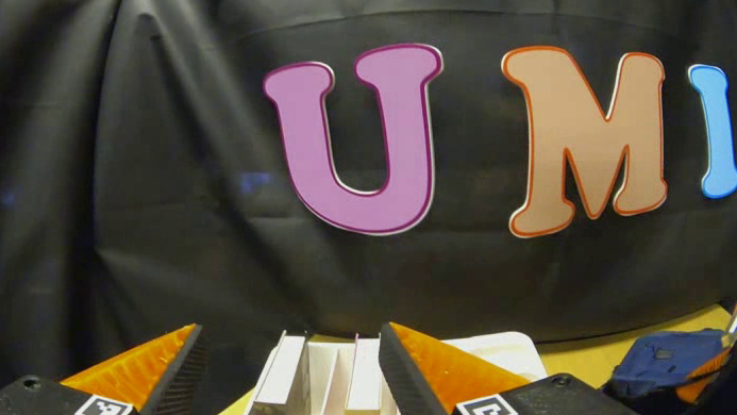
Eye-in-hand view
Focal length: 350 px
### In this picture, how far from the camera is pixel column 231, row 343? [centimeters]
Approximately 59.1 cm.

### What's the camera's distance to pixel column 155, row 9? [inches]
Roughly 19.2 in.

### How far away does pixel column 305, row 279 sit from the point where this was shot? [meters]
Depth: 0.600 m.

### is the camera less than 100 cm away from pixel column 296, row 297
yes

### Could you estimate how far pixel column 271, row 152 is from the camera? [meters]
Its depth is about 0.551 m.

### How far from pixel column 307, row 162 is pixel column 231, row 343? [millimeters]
~432 mm

